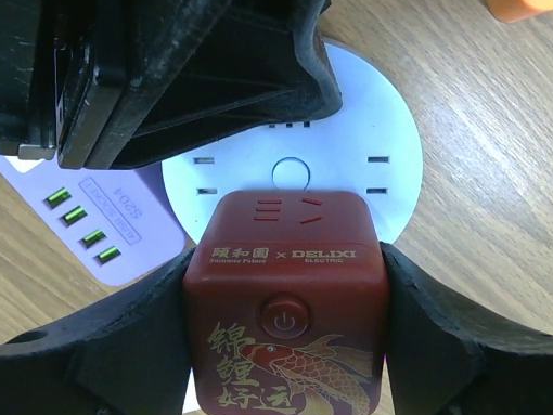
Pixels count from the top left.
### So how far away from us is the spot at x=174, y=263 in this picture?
It's about 12.9 centimeters away.

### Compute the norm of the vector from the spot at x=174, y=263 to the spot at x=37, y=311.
I get 15.2 centimeters.

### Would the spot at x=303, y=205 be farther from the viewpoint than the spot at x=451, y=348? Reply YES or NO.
YES

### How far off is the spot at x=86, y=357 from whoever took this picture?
The depth is 7.3 centimeters.

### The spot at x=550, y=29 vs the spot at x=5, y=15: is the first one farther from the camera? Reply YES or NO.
YES

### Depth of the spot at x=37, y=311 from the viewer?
Estimated at 23.8 centimeters.

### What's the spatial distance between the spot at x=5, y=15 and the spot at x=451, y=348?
Best guess: 8.0 centimeters.

